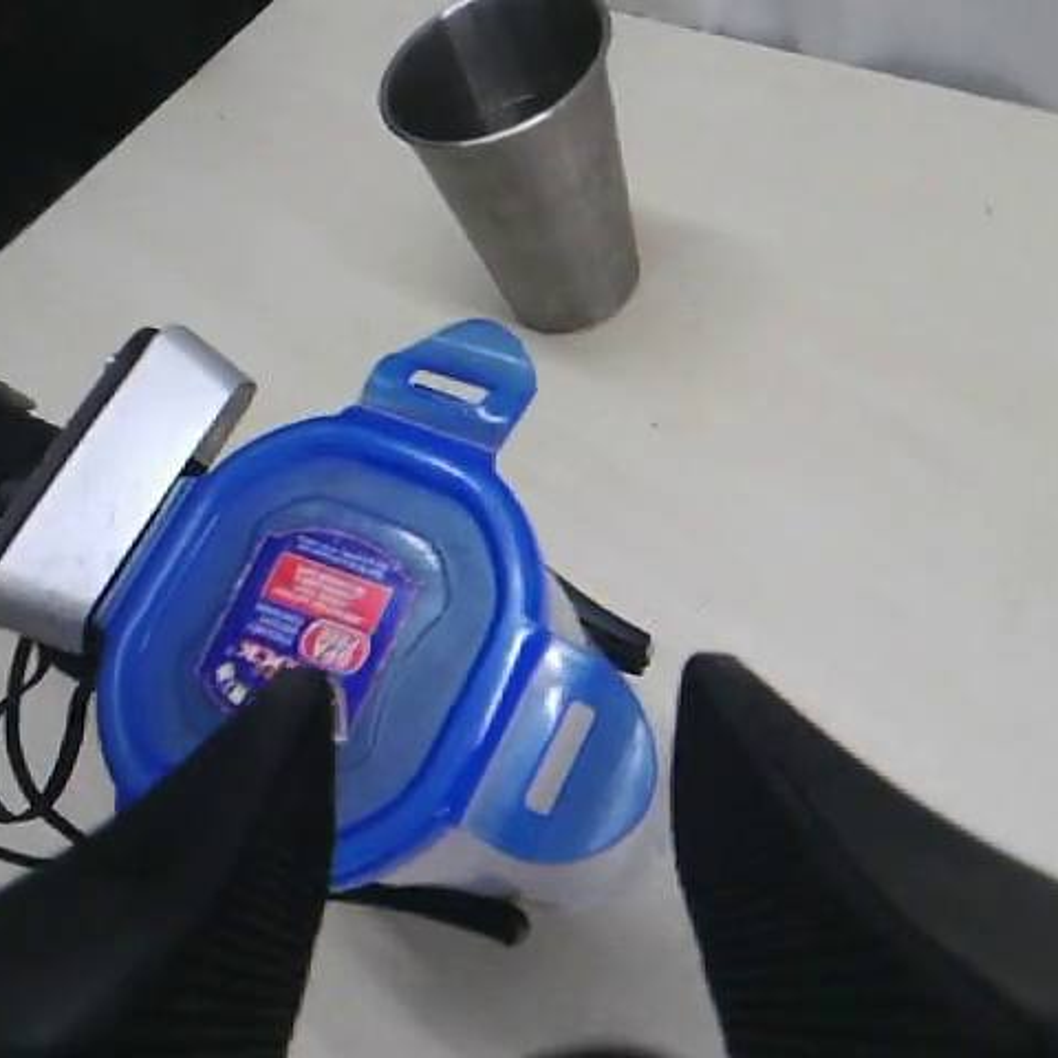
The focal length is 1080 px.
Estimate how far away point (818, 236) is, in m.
0.475
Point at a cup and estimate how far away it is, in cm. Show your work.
Position in the image: (494, 89)
Endpoints: (432, 176), (621, 153)
Size in pixels = √((621 − 432)² + (176 − 153)²) = 190 px
Actual size ≈ 7.7 cm
Distance from the camera = focal length × actual size / size in pixels = 1080 × 7.7 / 190 = 43.8 cm
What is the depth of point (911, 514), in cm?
39.0
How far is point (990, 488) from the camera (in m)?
0.386
